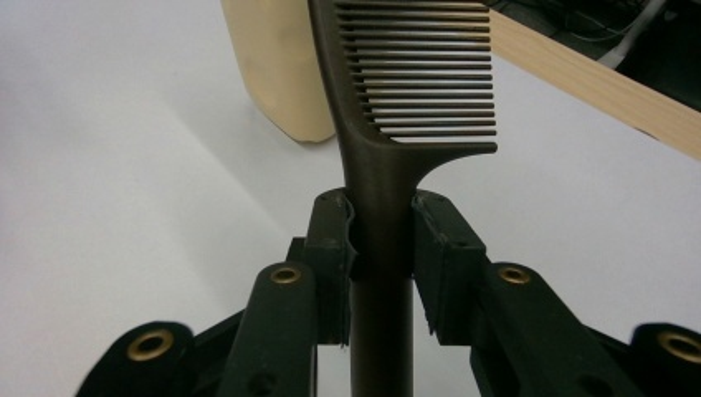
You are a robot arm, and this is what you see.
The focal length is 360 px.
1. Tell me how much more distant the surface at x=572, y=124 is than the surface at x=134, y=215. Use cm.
about 4.4 centimeters
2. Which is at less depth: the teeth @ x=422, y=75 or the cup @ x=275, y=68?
the teeth
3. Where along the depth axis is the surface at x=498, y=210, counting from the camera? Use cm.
about 22.6 centimeters
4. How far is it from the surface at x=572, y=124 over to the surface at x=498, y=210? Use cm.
about 10.5 centimeters
